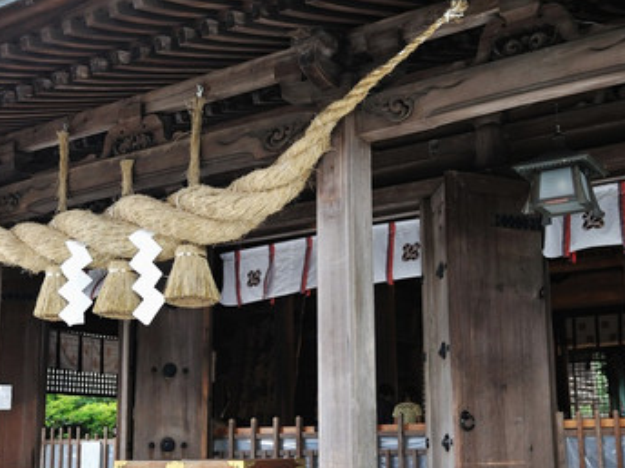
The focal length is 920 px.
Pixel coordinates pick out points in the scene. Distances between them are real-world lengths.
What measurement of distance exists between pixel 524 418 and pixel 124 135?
11.5 ft

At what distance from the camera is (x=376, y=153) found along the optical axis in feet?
24.2

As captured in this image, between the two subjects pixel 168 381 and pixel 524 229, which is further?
pixel 168 381

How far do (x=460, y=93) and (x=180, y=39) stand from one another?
1.55 metres

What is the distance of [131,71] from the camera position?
5575 millimetres

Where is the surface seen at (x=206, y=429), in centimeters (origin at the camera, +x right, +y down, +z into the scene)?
(-94, 173, 810)

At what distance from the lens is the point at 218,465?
5.45m

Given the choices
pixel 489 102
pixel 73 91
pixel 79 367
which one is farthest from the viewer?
pixel 79 367

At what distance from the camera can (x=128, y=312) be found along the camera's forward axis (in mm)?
5894

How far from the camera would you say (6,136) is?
6.90 m

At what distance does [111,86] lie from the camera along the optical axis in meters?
5.83

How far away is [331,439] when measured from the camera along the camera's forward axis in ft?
16.0

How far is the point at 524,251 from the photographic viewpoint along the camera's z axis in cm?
681

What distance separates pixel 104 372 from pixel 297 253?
4480mm

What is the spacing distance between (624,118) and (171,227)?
3228 millimetres

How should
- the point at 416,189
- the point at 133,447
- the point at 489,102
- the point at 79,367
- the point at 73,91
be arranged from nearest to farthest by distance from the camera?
the point at 489,102, the point at 73,91, the point at 416,189, the point at 133,447, the point at 79,367

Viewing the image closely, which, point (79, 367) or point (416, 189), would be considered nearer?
point (416, 189)

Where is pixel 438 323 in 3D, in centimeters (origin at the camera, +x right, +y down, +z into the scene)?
(94, 67, 680)

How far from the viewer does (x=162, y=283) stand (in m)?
8.38

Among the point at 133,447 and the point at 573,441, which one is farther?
the point at 133,447

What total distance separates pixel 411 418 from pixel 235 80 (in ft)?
12.1

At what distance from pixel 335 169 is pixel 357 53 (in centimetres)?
65

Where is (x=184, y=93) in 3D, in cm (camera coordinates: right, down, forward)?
(-82, -90, 588)
